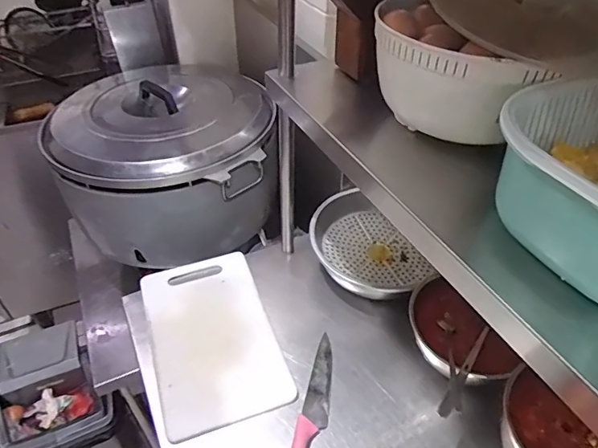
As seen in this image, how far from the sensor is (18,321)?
1.716 meters

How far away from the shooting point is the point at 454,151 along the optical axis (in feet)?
1.831

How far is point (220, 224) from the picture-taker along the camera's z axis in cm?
101.8

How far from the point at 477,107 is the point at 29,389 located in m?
1.140

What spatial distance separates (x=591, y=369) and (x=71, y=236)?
1.418m

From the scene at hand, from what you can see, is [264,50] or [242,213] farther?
[264,50]

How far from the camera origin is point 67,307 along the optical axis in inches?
66.28

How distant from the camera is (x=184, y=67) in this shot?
3.832 feet

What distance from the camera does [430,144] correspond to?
56.6 centimetres

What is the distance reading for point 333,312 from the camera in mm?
821

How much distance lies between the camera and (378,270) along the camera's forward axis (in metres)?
0.846

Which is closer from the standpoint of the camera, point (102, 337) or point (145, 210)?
point (145, 210)

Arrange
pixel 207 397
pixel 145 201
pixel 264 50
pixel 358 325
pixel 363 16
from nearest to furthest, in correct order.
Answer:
pixel 363 16
pixel 207 397
pixel 358 325
pixel 145 201
pixel 264 50

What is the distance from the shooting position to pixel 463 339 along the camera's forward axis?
2.173ft

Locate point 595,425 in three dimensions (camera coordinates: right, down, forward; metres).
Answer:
(0.364, 0.246, 0.560)

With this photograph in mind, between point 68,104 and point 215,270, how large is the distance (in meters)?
0.584

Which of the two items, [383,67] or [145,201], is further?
[145,201]

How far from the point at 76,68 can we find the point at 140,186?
3.451 feet

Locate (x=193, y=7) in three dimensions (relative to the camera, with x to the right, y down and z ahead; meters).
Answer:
(-0.249, -0.509, 1.076)

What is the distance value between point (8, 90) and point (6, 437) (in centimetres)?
101.3

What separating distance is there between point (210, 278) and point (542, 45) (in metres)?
0.639

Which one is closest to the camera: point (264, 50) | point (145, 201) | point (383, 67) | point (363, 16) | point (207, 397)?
point (383, 67)

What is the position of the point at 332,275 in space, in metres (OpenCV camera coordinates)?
(0.061, 0.095, 0.841)
